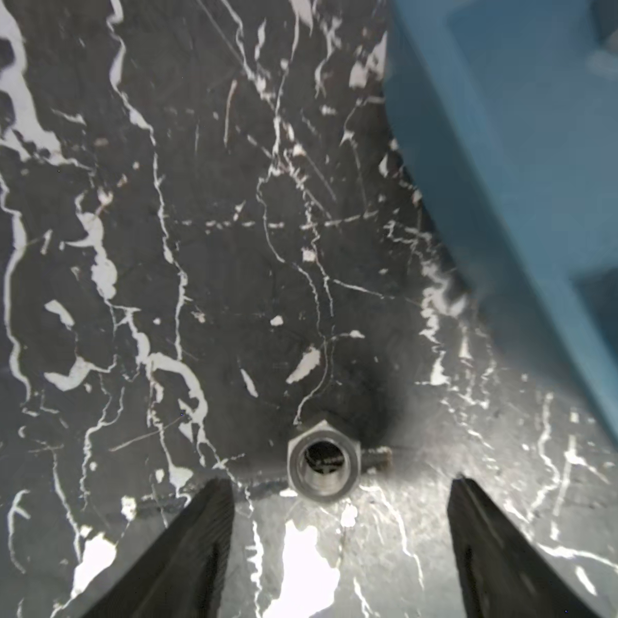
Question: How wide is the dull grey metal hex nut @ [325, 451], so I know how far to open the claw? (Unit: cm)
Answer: 2.4

